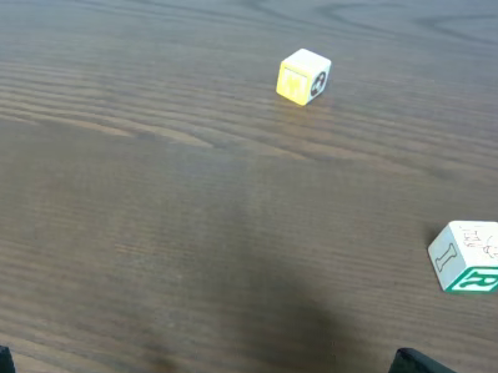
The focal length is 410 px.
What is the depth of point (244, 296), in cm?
23.2
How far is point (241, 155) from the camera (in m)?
0.303
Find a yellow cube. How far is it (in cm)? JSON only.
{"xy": [303, 77], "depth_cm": 32.6}
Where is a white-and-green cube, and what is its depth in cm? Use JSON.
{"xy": [472, 257], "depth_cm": 21.6}
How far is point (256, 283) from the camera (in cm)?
23.7
